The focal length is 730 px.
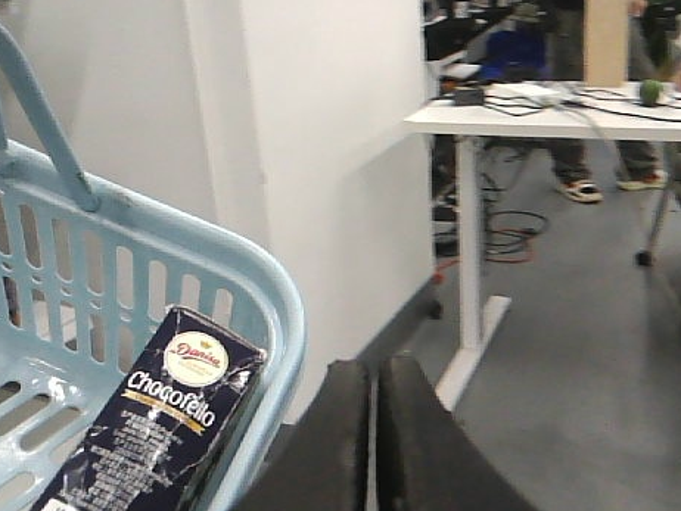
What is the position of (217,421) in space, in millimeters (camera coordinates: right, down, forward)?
(-44, 60, 266)

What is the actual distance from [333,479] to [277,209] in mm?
1370

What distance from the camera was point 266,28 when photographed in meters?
1.375

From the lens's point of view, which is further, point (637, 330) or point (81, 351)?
point (637, 330)

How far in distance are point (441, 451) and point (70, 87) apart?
153.3 centimetres

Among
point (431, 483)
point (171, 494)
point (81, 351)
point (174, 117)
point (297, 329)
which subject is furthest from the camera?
point (174, 117)

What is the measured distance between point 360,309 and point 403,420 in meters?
1.702

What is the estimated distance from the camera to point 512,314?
2.266 meters

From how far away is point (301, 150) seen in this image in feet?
4.947

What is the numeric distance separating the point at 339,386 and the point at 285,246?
1371 millimetres

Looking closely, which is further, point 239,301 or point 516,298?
point 516,298

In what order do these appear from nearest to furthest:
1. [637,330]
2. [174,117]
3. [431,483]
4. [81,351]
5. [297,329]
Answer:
[431,483]
[297,329]
[81,351]
[174,117]
[637,330]

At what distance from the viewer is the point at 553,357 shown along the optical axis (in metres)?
2.010

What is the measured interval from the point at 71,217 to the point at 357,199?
4.650 feet

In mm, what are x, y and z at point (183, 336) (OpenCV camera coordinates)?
(-60, 31, 282)

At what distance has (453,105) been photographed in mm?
1762

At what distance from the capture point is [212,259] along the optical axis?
32.3cm

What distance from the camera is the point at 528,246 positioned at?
111.24 inches

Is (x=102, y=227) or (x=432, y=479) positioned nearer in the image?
(x=432, y=479)

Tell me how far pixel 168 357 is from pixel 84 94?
1341 mm

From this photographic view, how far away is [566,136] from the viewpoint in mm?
1534

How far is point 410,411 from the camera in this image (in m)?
0.097

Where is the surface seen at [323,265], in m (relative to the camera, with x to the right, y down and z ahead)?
(-0.037, 0.023, 1.617)
